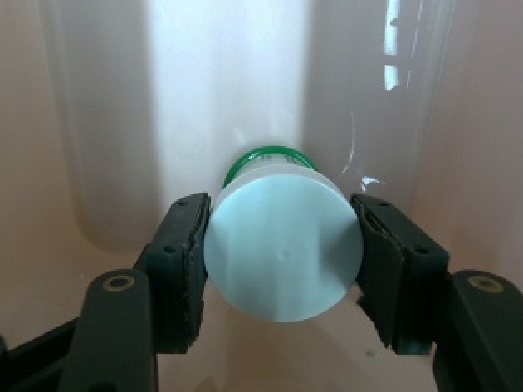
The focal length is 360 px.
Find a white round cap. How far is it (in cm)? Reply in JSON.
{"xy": [283, 241], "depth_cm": 8.6}
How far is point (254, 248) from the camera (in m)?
0.09
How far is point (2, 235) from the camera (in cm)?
14.9
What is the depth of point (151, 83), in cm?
13.1
